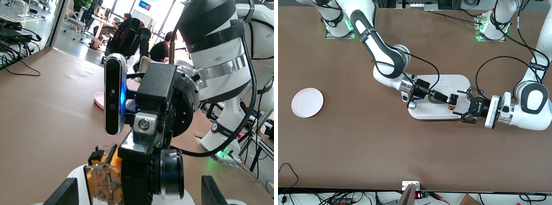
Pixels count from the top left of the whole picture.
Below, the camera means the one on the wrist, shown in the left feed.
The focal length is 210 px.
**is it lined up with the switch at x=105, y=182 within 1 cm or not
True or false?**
False.

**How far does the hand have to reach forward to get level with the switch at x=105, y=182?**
~10 mm.

